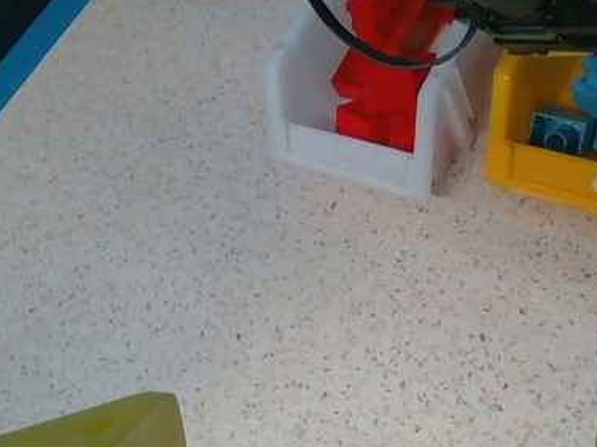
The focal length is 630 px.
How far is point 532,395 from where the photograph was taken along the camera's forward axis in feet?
1.035

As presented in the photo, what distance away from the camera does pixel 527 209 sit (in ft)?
1.180

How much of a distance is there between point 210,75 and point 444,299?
11.47 inches

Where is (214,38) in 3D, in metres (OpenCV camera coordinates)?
(-0.073, -0.163, 0.555)

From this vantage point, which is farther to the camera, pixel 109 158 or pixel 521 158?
pixel 109 158

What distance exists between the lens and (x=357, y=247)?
0.400 m

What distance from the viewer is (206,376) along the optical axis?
0.408 m

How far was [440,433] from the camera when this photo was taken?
0.328 m

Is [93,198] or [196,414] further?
[93,198]

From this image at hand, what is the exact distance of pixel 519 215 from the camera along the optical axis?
1.183 feet

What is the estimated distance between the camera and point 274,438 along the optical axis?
36.9 centimetres

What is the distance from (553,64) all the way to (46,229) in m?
0.409

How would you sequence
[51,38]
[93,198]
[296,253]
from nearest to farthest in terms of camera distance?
[296,253]
[93,198]
[51,38]

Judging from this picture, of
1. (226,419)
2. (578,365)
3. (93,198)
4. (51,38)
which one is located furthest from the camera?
(51,38)

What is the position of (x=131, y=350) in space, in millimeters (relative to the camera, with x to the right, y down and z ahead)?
(-111, 85, 442)

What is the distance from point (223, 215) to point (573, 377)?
0.854 ft

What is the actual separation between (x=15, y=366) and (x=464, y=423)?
32.8 centimetres

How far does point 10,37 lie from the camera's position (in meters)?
0.706

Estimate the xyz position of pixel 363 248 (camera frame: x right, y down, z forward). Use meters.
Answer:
(0.042, 0.016, 0.397)

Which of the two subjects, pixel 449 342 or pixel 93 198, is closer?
pixel 449 342

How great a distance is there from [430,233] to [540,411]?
123 mm

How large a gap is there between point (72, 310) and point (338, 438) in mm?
233

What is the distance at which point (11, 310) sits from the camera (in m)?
0.508
